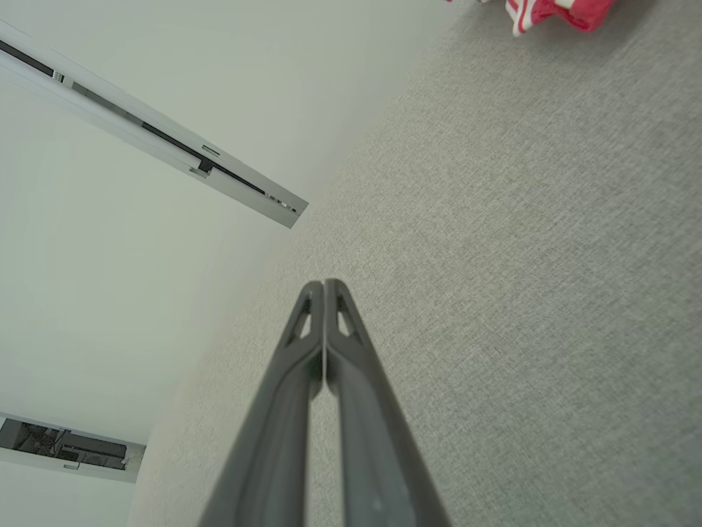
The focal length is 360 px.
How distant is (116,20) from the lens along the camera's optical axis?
54.3cm

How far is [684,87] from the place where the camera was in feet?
0.539

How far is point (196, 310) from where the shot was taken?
0.906 metres

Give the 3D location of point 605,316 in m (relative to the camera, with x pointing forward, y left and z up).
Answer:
(0.153, -0.100, -0.021)

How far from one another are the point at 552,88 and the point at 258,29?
0.556 metres

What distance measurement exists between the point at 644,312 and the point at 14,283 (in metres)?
1.088

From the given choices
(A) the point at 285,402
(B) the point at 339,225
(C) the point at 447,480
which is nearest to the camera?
(A) the point at 285,402

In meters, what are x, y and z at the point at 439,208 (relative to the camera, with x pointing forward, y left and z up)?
(0.251, -0.058, 0.037)

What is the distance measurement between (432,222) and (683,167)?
124mm

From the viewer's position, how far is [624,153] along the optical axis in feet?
0.569

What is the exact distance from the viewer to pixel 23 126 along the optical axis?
0.591 meters

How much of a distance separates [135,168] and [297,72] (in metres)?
0.371

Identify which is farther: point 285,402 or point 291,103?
point 291,103

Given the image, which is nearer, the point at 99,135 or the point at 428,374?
the point at 428,374

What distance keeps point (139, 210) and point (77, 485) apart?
2.482 ft

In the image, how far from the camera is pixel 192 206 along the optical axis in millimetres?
750

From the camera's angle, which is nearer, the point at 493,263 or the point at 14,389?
the point at 493,263

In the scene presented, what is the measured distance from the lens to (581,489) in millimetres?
138

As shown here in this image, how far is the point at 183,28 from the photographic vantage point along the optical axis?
573 millimetres

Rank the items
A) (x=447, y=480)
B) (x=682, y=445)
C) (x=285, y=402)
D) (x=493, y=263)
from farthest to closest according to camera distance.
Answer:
(x=493, y=263)
(x=447, y=480)
(x=682, y=445)
(x=285, y=402)

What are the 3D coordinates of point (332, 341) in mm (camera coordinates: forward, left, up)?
(81, 4, -17)

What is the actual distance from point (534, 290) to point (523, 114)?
0.116m

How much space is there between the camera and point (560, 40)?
0.233 meters
